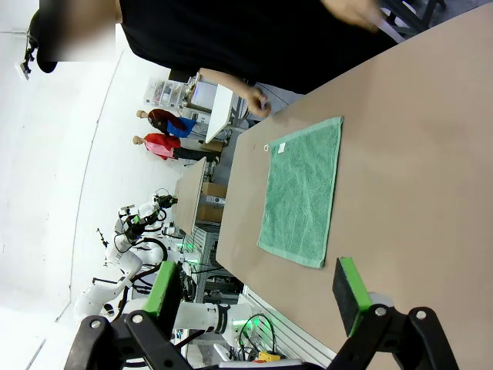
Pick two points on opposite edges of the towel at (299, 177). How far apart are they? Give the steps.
Real span ≈ 34.8 cm
Edges: (289, 260), (306, 128)
Span in pixels = √((306 - 289)² + (260 - 128)²) = 133 px
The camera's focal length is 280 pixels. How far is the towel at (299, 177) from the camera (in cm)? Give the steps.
Depth = focal length × real span / span in pixels = 280 × 34.8 / 133 = 73.3 cm
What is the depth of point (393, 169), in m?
0.431
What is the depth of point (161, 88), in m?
4.731
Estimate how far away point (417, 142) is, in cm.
39.0
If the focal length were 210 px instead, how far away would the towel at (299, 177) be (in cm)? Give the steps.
Depth = focal length × real span / span in pixels = 210 × 34.8 / 133 = 54.9 cm
